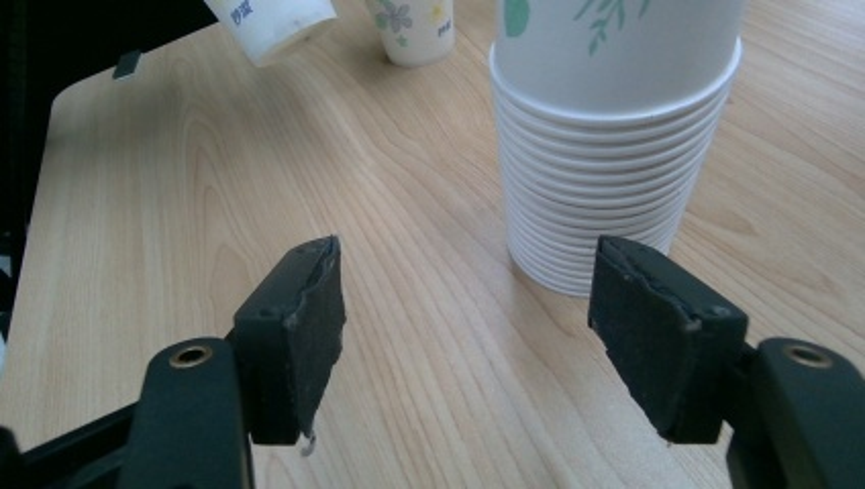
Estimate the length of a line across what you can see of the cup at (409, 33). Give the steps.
Physical span ≈ 5.2 cm
Opposite edges: (380, 33), (453, 33)
Apparent span = 453 − 380 = 73 px
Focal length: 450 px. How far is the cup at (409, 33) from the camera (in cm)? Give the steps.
Distance from the camera = focal length × physical span / apparent span = 450 × 5.2 / 73 = 32.1 cm
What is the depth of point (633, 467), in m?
0.148
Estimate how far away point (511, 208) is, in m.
0.179
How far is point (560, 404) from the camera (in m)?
0.165
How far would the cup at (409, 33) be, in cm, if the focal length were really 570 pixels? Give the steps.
Distance from the camera = focal length × physical span / apparent span = 570 × 5.2 / 73 = 40.6 cm
